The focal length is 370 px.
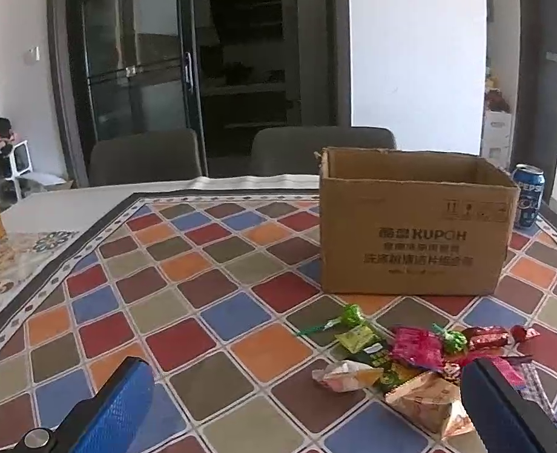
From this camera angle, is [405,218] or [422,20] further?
[422,20]

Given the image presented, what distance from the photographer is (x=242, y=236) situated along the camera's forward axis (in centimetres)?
61.3

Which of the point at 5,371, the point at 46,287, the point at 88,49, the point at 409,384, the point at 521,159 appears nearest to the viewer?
the point at 409,384

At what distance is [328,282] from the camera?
0.437 m

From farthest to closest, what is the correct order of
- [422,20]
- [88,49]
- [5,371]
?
[88,49], [422,20], [5,371]

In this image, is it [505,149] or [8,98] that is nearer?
[8,98]

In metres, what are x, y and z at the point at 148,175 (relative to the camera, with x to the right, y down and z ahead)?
(-0.377, -0.151, 1.030)

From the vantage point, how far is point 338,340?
373mm

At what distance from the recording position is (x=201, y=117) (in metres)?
1.726

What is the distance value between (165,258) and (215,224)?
0.130m

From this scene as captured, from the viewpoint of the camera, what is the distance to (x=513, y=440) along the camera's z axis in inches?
2.45

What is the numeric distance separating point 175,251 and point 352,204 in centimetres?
31.8

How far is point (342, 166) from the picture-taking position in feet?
1.686

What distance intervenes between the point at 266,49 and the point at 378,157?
3227mm

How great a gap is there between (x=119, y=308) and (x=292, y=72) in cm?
153.8

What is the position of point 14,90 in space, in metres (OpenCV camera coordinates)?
(-1.543, -0.816, 1.664)

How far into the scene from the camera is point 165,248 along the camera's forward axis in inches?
23.30

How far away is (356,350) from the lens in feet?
1.135

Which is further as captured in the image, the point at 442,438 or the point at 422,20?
the point at 422,20

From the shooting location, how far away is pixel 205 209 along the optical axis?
73.2cm

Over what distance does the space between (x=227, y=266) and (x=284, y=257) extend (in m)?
0.083

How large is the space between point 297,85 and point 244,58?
196.7 cm

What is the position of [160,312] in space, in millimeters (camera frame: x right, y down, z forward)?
(-148, 104, 440)
